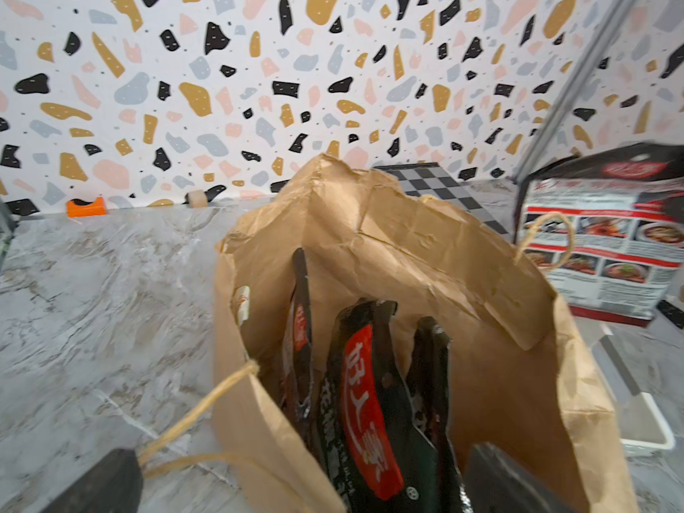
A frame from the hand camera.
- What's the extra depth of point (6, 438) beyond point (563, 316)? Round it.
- 12 centimetres
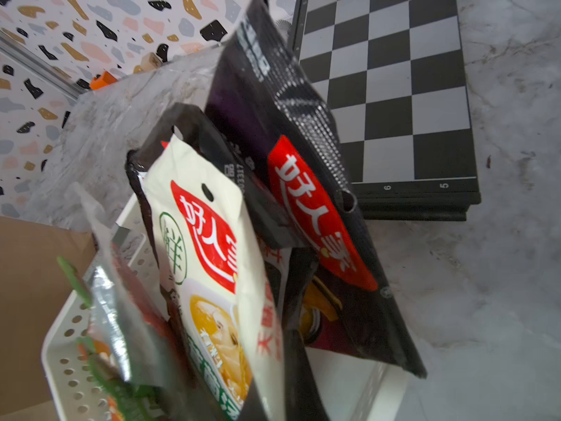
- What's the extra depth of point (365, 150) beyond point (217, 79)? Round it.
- 11 centimetres
